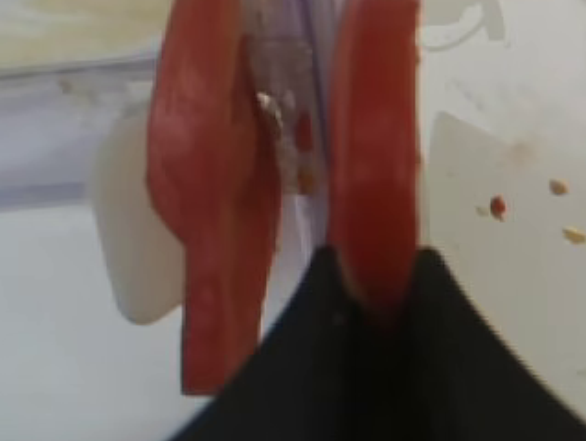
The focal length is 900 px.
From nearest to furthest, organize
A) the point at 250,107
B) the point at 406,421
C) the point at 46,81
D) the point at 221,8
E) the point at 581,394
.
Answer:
the point at 406,421 → the point at 221,8 → the point at 250,107 → the point at 46,81 → the point at 581,394

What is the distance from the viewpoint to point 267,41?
20.3 cm

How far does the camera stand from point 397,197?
0.335 ft

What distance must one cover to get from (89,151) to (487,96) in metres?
0.10

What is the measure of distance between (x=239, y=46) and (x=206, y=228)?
0.04 meters

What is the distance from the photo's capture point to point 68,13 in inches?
8.13

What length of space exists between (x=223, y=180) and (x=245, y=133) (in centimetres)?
1.7

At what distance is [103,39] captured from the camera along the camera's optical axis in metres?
0.21

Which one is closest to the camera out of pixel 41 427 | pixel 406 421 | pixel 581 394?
pixel 406 421

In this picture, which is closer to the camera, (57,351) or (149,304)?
(149,304)

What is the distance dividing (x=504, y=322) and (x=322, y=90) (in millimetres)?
77

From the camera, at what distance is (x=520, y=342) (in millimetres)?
234

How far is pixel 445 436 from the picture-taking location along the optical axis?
75mm

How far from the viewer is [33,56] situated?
0.696 feet

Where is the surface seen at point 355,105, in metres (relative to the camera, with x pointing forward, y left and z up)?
(0.102, -0.007, 0.013)

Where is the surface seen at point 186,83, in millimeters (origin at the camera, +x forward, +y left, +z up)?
(160, 19, 24)

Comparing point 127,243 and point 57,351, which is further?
point 57,351

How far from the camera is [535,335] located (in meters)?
0.23

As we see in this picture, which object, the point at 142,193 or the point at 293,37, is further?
the point at 293,37

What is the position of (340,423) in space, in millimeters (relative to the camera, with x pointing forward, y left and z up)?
(81, -4, -17)

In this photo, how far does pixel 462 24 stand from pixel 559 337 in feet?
0.29

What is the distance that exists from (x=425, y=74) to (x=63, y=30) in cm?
8.4

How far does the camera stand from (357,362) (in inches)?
3.93
